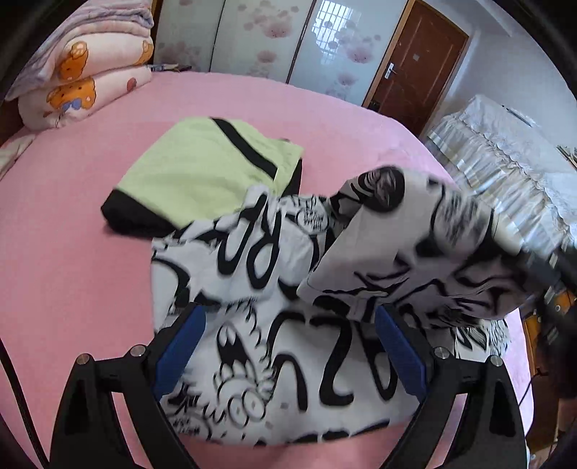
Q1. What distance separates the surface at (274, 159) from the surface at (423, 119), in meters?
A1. 2.990 m.

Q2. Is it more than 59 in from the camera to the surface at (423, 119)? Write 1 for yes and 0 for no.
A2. 1

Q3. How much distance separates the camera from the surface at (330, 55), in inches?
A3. 53.1 in.

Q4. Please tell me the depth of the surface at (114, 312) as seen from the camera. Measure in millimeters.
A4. 195 mm.

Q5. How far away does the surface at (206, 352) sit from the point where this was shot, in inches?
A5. 7.4 in.

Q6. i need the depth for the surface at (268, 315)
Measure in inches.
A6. 8.6 in.

